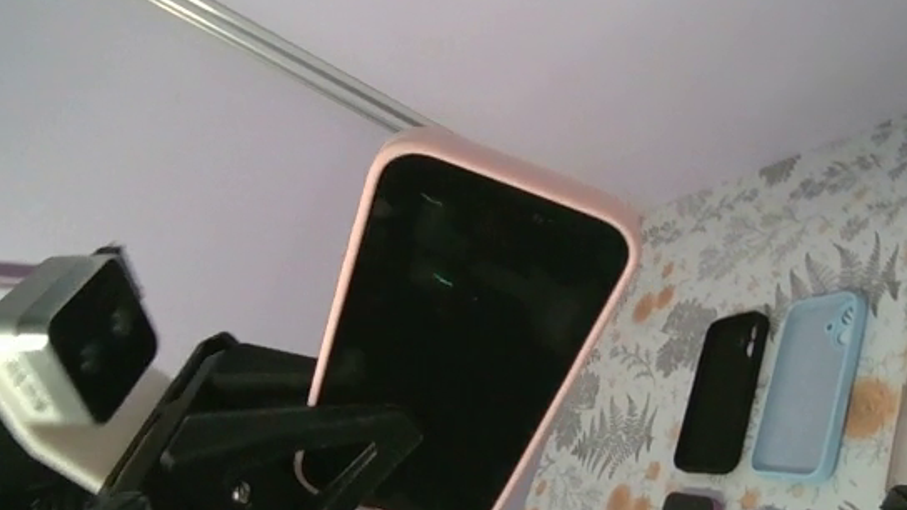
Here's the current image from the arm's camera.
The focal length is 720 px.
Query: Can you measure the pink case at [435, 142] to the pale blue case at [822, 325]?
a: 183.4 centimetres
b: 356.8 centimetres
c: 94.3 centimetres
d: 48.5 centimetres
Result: d
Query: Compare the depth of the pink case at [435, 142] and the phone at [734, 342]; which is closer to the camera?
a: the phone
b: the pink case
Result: b
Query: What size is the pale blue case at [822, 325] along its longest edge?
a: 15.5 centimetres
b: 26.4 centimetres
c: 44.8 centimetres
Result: a
